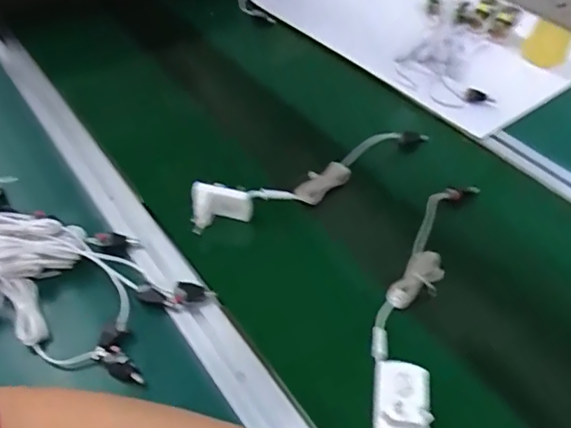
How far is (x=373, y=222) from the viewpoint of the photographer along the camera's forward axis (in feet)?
2.03

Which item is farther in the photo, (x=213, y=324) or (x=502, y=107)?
(x=502, y=107)

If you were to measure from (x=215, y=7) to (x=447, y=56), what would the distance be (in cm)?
42.2

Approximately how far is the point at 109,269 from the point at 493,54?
0.66 meters

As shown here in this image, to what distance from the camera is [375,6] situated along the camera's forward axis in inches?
39.82

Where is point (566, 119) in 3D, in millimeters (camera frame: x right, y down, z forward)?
(422, -142, 779)

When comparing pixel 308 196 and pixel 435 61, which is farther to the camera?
pixel 435 61

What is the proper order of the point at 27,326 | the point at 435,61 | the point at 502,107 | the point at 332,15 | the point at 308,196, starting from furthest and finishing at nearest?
the point at 332,15 → the point at 435,61 → the point at 502,107 → the point at 308,196 → the point at 27,326

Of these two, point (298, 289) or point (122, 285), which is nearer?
point (122, 285)

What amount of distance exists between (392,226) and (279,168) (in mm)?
543

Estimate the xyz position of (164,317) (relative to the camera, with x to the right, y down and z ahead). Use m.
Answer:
(-0.113, 0.097, 0.486)

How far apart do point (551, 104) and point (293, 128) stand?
0.48m

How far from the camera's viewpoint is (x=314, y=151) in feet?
3.71

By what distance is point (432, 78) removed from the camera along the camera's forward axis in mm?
757

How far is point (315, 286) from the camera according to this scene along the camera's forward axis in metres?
0.62

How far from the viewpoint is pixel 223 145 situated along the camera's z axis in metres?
1.04

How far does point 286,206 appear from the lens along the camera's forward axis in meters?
0.57

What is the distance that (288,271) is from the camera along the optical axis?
620mm

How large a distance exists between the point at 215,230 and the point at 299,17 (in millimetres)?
572

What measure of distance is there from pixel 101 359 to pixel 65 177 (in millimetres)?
352

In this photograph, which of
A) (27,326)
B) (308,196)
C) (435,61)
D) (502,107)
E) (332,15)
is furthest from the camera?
(332,15)

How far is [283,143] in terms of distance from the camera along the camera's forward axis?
3.553 feet

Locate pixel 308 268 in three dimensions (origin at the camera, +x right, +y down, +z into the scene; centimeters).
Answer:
(2.8, 6.4, 61.4)
